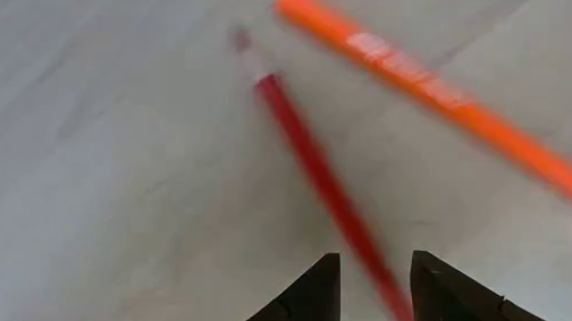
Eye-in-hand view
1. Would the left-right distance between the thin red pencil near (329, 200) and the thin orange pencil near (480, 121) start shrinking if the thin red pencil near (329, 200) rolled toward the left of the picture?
No
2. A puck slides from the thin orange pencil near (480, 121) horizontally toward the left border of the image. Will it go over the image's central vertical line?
Yes
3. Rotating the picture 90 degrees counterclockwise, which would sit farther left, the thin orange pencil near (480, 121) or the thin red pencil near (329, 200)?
The thin orange pencil
